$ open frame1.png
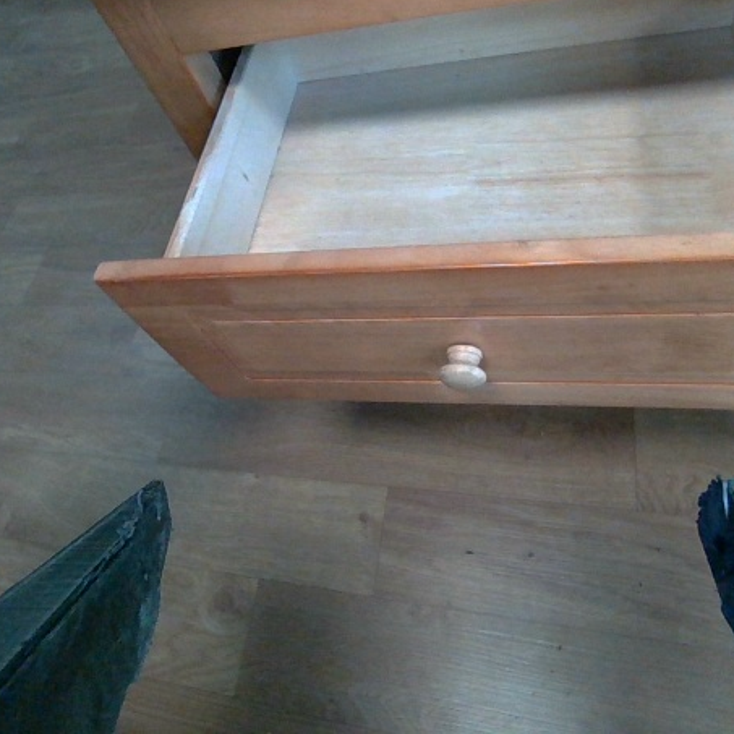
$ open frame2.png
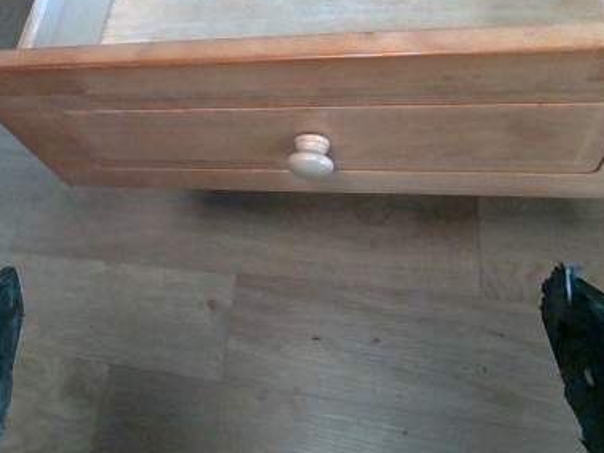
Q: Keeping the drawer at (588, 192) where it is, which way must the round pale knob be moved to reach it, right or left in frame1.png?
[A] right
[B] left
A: A
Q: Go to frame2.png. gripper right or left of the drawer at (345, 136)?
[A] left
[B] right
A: A
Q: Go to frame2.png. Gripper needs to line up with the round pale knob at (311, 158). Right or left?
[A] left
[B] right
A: B
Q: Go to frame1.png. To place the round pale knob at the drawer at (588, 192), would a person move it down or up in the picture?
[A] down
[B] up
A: B
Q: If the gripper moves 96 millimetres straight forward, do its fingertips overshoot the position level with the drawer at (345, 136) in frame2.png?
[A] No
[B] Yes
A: A
